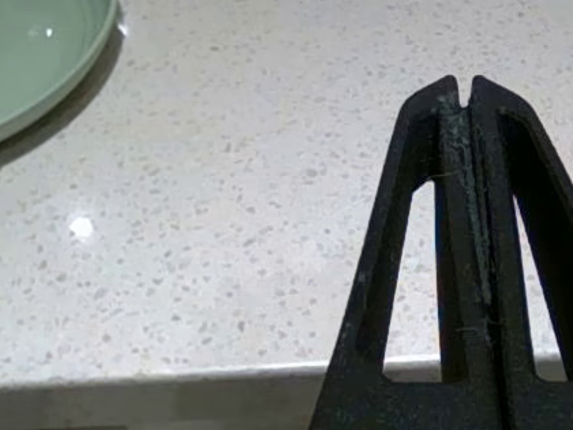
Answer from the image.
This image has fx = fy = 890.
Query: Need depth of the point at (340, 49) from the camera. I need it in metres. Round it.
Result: about 0.46 m
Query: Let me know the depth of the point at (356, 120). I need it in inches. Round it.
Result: about 17 in
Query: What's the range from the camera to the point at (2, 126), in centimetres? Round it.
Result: about 40 cm
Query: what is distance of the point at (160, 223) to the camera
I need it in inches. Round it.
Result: about 16 in
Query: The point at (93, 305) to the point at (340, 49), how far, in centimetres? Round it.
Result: about 18 cm
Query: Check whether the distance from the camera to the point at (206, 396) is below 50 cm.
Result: yep
